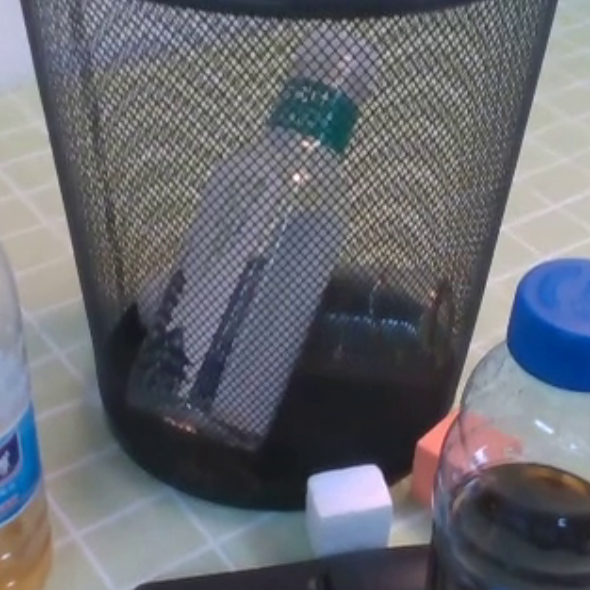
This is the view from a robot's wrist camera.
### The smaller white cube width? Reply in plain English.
The smaller white cube is approximately 1.4 inches in width.

